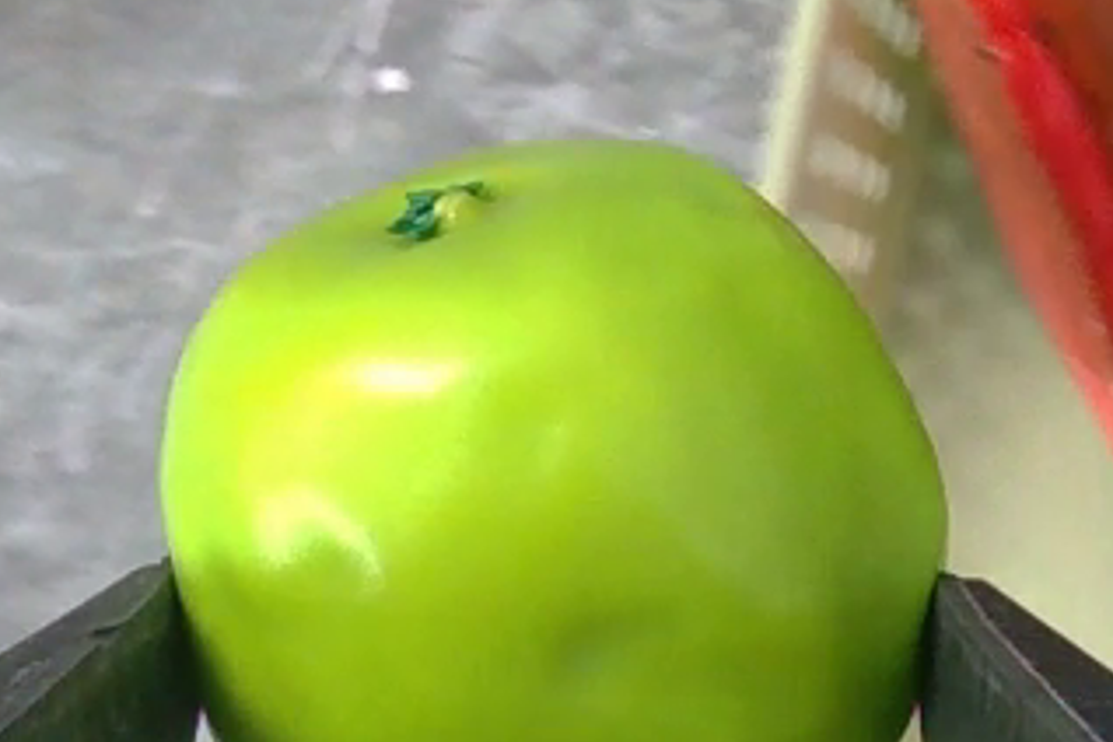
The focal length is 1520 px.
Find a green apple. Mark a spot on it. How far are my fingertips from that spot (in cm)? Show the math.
Where the fingertips would meet: at (570, 604), depth ≈ 14.9 cm
Green apple: at (554, 481), depth ≈ 11.9 cm
Forward = object depth − fingertip depth = 11.9 − 14.9 = -3.0 cm
Right of the fingertips ≈ 0.0 cm
Down from the fingertips ≈ -1.3 cm
Straight-line distance = √(forward² + right² + down²) = √((-3.0)² + 0.0² + (-1.3)²) = 3.3 cm
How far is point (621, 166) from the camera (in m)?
0.14
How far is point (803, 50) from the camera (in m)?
0.25
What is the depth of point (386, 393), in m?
0.12
